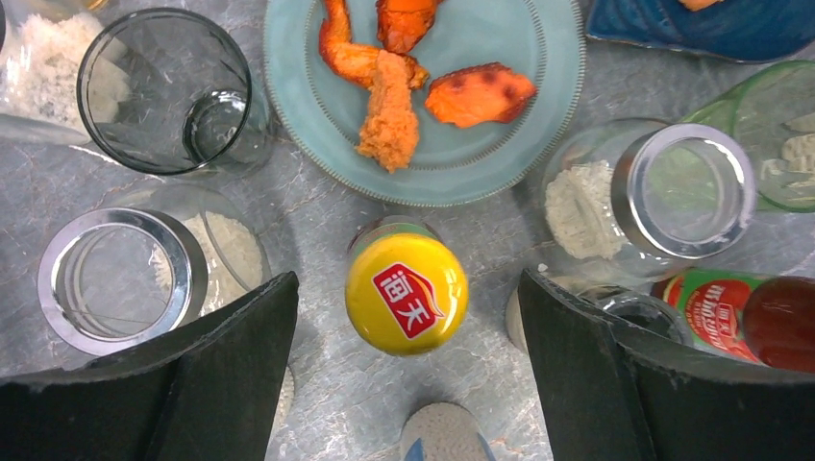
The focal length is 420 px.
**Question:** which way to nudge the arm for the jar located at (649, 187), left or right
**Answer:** Right

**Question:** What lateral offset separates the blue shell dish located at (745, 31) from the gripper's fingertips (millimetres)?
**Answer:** Right 247 millimetres

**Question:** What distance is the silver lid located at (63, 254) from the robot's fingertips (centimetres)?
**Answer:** ~15.8 centimetres

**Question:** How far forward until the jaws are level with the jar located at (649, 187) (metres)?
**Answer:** ~0.066 metres

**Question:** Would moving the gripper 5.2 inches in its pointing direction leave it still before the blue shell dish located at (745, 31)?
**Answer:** Yes

